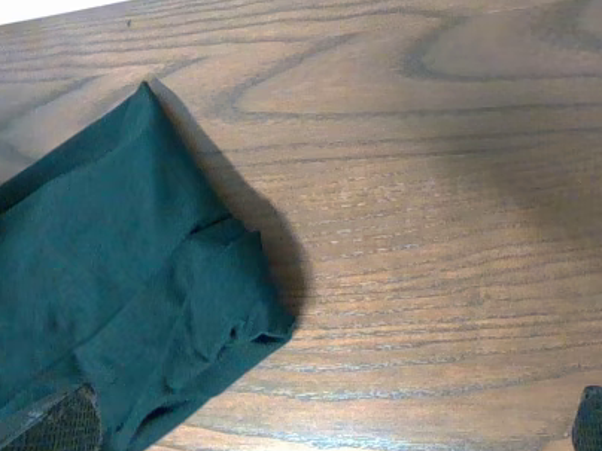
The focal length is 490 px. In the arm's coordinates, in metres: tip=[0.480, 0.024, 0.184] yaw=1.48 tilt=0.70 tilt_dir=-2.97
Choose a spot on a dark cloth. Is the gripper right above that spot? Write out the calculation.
Dark cloth: pixel (90, 282)
Spot straight below the gripper: (408, 387)
Error right in the picture ≈ -0.206 m
Error up in the picture ≈ 0.065 m
Picture right, in the arm's axes = (cos(yaw), sin(yaw)) = (cos(1.48), sin(1.48)) = (0.091, 0.996)
Picture up, in the arm's axes = (-sin(yaw), cos(yaw)) = (-0.996, 0.091)
Move = error right · picture right + error up · picture up = -0.206 · (0.091, 0.996) + 0.065 · (-0.996, 0.091) = (-0.083, -0.199) m
Target = tip + move = (0.480, 0.024) + (-0.083, -0.199) = (0.397, -0.175) m
Distance to move = √((-0.083)² + (-0.199)²) = 0.216 m
Lined up (within 0.02 m)? 0.216 ≥ 0.02, so no
